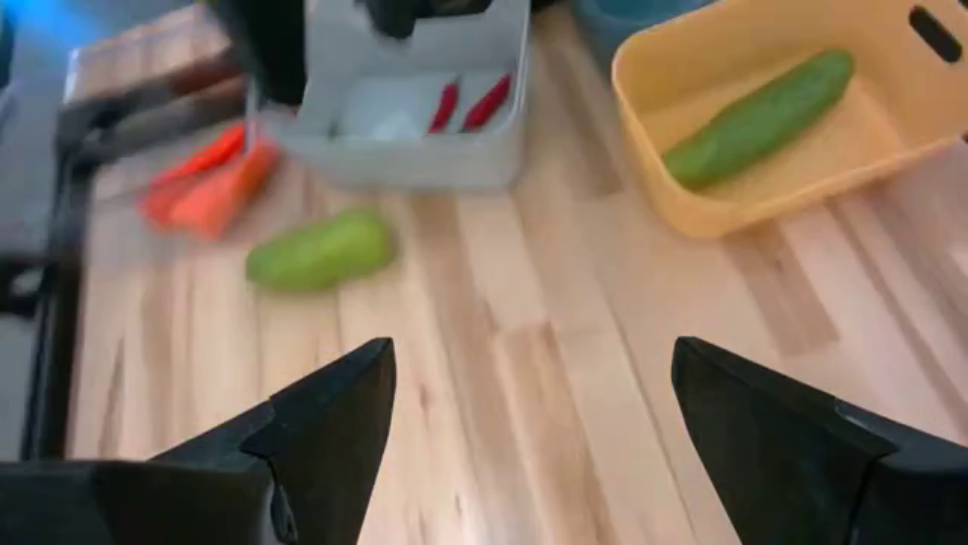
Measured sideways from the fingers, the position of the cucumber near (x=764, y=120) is 18.1 centimeters to the right.
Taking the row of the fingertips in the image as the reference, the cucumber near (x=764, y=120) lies above it.
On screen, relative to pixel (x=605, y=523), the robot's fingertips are higher.
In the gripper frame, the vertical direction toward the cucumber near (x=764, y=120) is up.
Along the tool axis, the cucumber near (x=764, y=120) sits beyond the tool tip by 26.0 centimeters.
